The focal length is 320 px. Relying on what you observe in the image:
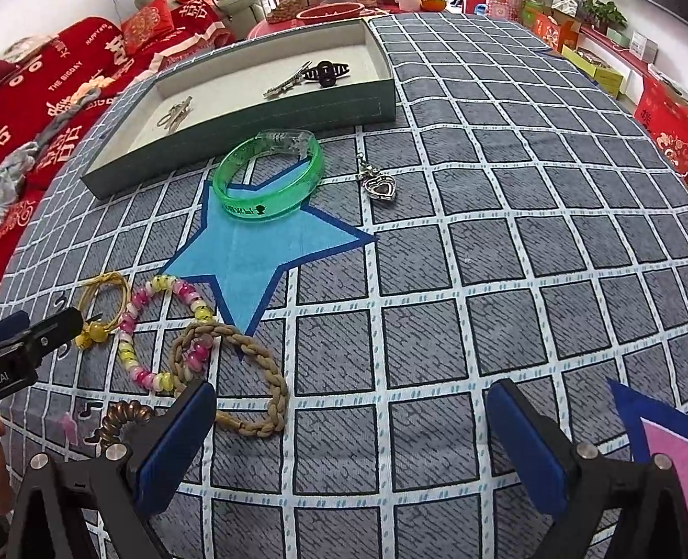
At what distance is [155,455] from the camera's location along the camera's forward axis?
64mm

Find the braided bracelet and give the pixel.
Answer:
(254, 378)

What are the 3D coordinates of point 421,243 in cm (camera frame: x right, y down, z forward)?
(3.9, -1.8, 15.8)

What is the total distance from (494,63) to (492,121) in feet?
0.458

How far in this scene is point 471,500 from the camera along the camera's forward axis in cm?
9.6

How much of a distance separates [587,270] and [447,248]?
0.261 ft

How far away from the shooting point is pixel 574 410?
0.341 feet

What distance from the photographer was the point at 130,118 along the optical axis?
11.36 inches

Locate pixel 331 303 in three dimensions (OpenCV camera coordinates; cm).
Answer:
(-0.6, 1.1, 14.9)

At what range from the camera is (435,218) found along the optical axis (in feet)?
0.542

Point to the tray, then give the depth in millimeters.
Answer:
[254,116], 203 millimeters

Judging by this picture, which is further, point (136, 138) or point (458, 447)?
point (136, 138)

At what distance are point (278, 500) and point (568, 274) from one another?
17.3 cm

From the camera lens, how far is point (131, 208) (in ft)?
0.736

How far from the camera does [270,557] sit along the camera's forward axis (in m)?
0.094

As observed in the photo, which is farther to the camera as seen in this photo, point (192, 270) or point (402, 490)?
point (192, 270)

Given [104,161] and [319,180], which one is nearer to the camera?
[319,180]

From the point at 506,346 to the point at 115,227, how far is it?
0.285 m

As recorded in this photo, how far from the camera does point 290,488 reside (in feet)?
0.357
